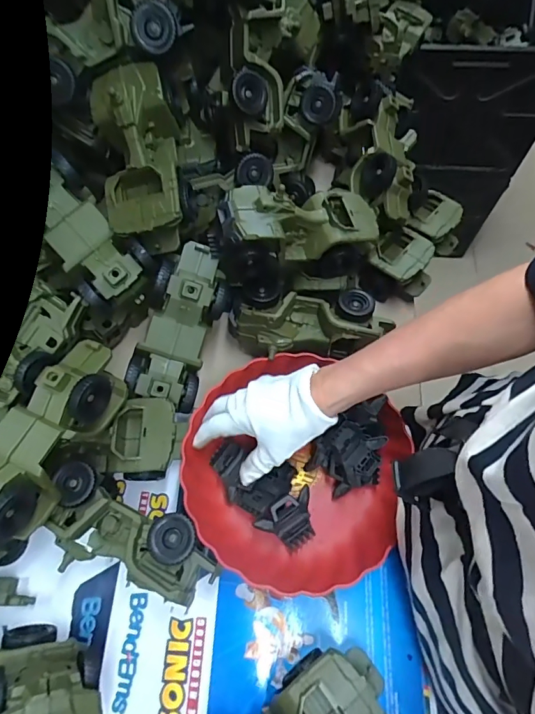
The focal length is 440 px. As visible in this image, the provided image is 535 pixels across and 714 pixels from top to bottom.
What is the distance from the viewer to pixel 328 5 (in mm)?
574

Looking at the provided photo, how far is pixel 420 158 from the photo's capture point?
1.136 m

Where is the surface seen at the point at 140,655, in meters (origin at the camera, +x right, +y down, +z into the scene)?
(-0.125, 0.295, 0.437)

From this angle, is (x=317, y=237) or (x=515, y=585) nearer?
(x=515, y=585)

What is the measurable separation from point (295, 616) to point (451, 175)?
1128 mm

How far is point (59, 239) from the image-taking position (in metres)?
0.453

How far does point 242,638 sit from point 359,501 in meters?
0.182

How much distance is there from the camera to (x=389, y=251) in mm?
592

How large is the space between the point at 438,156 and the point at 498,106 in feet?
0.544

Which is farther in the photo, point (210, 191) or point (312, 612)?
point (210, 191)

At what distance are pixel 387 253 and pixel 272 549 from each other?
1.304ft

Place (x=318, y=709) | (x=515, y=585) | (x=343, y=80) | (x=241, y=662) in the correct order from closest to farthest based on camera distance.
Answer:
1. (x=515, y=585)
2. (x=318, y=709)
3. (x=241, y=662)
4. (x=343, y=80)

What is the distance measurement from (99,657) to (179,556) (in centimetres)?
14.3

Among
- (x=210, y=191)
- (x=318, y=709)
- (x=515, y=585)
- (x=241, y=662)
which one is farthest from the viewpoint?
(x=210, y=191)

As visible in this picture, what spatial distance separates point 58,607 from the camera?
0.450 meters

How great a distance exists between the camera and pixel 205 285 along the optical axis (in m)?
0.491

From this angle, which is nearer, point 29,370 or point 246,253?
point 29,370

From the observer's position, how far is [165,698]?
420mm

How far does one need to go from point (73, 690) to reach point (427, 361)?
375 mm

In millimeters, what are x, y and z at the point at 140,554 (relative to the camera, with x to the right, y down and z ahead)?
(-120, 186, 417)

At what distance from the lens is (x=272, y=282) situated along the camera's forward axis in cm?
58.5

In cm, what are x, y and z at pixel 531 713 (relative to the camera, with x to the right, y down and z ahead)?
(13.5, 18.2, 22.6)

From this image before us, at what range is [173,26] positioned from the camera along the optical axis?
16.97 inches
